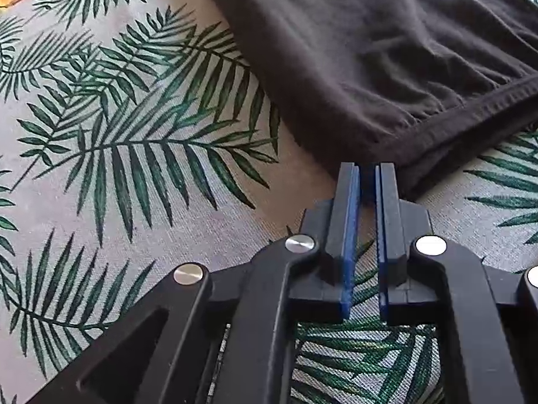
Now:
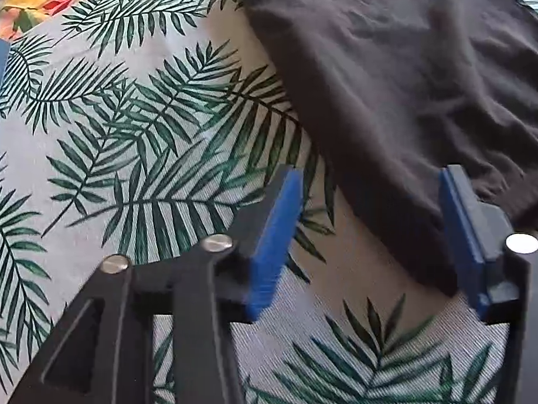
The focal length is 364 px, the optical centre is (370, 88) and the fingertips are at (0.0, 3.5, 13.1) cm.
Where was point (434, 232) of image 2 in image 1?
[370, 146]
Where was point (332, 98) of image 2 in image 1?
[278, 43]
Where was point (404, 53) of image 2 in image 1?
[348, 3]
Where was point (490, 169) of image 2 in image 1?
[427, 96]
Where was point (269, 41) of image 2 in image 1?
out of view
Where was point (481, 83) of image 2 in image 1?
[421, 25]
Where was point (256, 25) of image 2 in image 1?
out of view
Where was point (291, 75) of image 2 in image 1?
[241, 27]
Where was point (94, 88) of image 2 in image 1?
[62, 55]
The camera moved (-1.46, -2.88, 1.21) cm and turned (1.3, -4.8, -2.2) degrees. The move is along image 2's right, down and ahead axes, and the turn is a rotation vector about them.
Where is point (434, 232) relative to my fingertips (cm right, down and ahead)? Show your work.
In image 1: (370, 146)
Lens distortion: too large to triangulate
Estimated depth ~ 14.0 cm
Right of the camera ~ 2.6 cm
Down from the camera ~ 5.9 cm
Offset = (right, down, depth) - fingertips = (2.6, 5.9, 14.0) - (0.0, 3.5, 13.1) = (2.6, 2.4, 0.9) cm
If I closed now, would that point be between the fingertips? no
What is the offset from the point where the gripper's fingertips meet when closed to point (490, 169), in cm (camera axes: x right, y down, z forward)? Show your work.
In image 1: (427, 96)
Lens distortion: too large to triangulate
Estimated depth ~ 16.8 cm
Right of the camera ~ 5.9 cm
Down from the camera ~ 4.0 cm
Offset = (right, down, depth) - fingertips = (5.9, 4.0, 16.8) - (0.0, 3.5, 13.1) = (5.9, 0.5, 3.7) cm
If I closed now, would that point be between the fingertips? no
